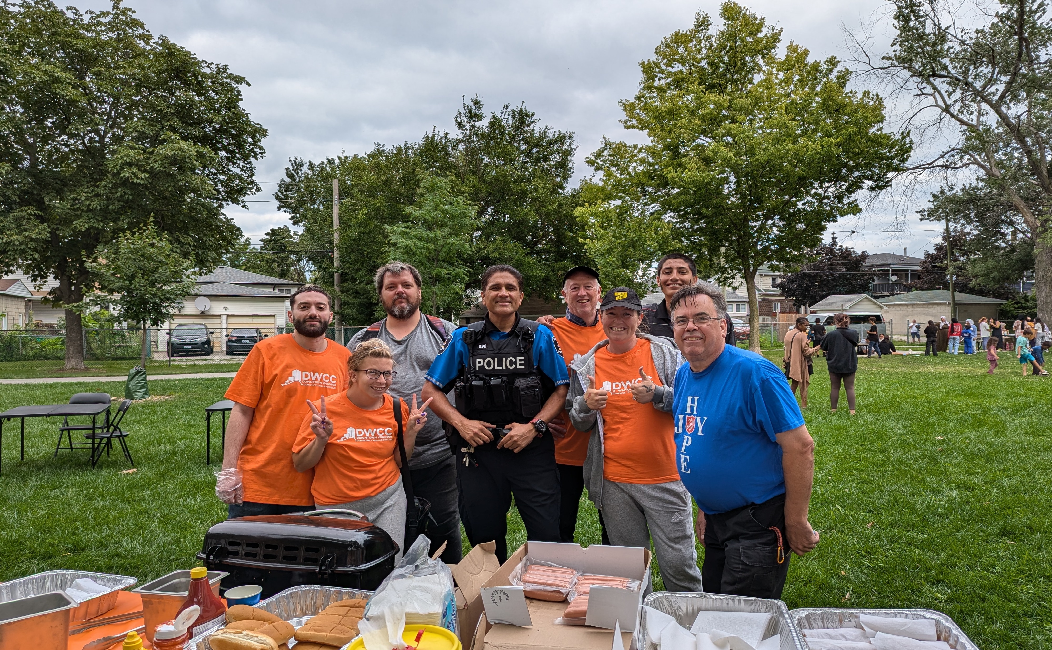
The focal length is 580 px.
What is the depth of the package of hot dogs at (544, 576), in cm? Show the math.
Opposite edges: (509, 577), (574, 595)
True size: about 24.4 cm
Size in the image = sqrt((574 - 509)^2 + (595 - 577)^2) = 67 px
Depth = focal length * true size / size in the image = 580 * 24.4 / 67 = 211.2 cm
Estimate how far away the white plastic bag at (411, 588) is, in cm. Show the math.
Opposite edges: (420, 535), (420, 624)
True size: about 26.9 cm
Size in the image = 624 - 535 = 89 px
Depth = focal length * true size / size in the image = 580 * 26.9 / 89 = 175.3 cm
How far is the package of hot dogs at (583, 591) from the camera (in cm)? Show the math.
Opposite edges: (556, 623), (625, 577)
True size: about 28.6 cm
Size in the image = sqrt((625 - 556)^2 + (623 - 577)^2) = 83 px
Depth = focal length * true size / size in the image = 580 * 28.6 / 83 = 199.9 cm
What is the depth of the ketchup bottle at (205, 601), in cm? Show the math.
Opposite edges: (190, 569), (213, 618)
True size: about 16.5 cm
Size in the image = sqrt((213 - 190)^2 + (618 - 569)^2) = 54 px
Depth = focal length * true size / size in the image = 580 * 16.5 / 54 = 177.2 cm
